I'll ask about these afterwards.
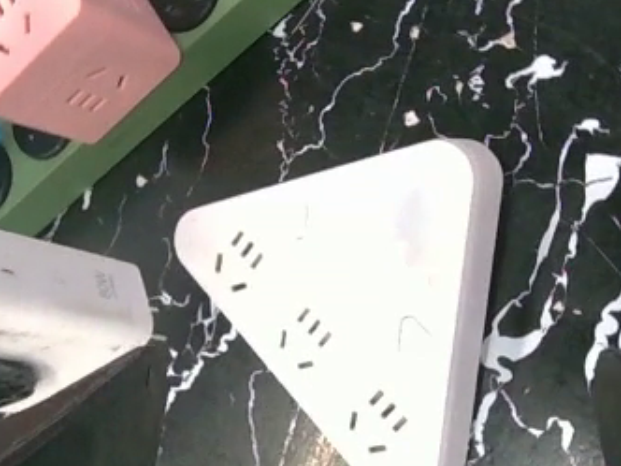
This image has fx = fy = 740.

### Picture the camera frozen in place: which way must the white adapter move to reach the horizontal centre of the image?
Right.

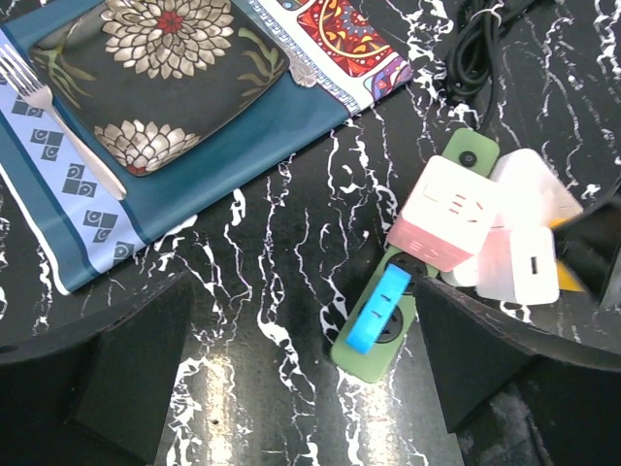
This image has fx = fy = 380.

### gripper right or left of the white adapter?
Left.

